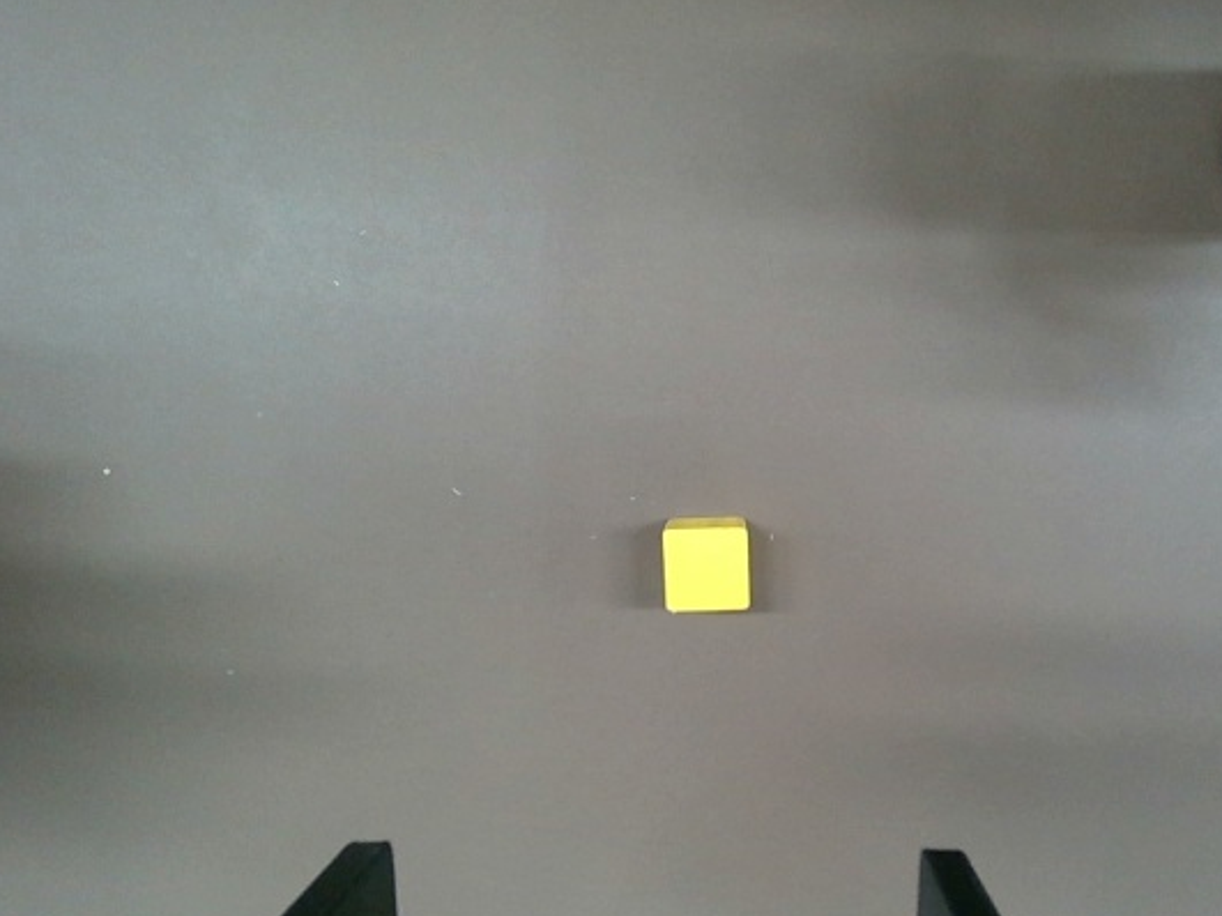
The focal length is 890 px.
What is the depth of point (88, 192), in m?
0.529
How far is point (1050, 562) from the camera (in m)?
0.574
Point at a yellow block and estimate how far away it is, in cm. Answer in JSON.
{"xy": [705, 548], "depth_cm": 52.0}
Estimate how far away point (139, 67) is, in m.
0.518
